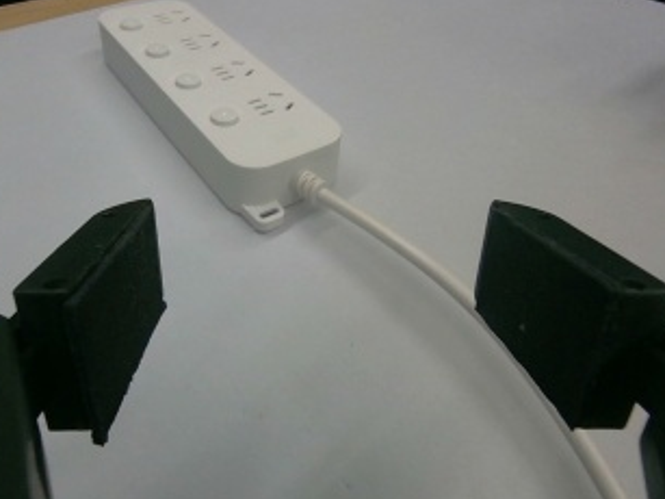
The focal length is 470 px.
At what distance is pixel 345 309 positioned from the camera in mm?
207

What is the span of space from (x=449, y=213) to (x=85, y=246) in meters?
0.21

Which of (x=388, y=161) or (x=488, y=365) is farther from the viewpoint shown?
(x=388, y=161)

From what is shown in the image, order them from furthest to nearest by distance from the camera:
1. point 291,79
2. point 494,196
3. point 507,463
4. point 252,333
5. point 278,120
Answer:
point 291,79, point 494,196, point 278,120, point 252,333, point 507,463

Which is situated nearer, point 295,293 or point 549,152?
point 295,293

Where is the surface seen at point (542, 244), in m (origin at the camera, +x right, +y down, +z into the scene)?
(0.039, -0.001, 0.091)

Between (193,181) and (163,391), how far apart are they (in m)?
0.12

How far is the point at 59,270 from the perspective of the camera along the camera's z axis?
73 millimetres

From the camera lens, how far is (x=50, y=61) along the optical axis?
1.049 feet

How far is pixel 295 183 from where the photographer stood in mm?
237

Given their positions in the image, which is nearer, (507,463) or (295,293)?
(507,463)

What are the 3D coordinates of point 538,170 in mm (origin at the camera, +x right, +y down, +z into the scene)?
(124, -48, 298)

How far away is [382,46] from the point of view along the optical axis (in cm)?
39.5

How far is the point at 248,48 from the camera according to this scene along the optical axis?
14.48 inches

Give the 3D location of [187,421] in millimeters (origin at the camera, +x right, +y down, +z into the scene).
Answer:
(-52, 62, 163)

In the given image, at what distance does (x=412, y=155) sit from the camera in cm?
29.4

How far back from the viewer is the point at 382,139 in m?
0.30

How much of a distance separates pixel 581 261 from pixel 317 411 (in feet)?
0.38

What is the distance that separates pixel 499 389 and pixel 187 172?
18.8 cm

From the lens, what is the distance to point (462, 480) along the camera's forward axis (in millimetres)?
164

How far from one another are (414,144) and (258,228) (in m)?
0.13

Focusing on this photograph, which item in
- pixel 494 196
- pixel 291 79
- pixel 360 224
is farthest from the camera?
pixel 291 79

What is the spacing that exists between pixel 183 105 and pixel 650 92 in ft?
1.18
